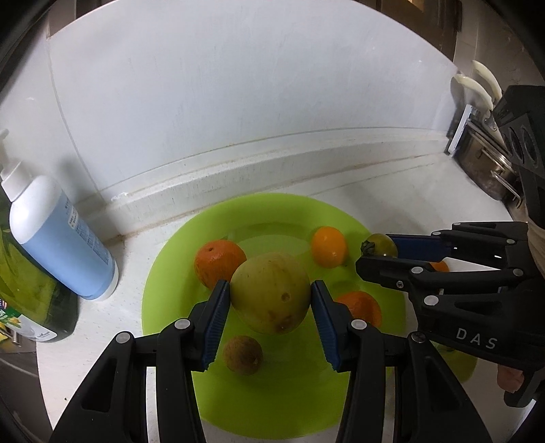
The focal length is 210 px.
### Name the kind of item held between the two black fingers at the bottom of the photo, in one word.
Fruit

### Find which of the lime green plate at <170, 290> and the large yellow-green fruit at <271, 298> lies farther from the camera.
The lime green plate.

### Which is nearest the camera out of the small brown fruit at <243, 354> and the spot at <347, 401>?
The spot at <347, 401>.

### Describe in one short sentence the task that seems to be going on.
Grippers seem to be moving fruit onto or off a green plate.

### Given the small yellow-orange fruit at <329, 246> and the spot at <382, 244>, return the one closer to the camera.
The spot at <382, 244>.

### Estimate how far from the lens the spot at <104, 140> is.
0.134m.

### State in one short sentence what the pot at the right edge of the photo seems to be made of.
The pot seems to be made of shiny metal.

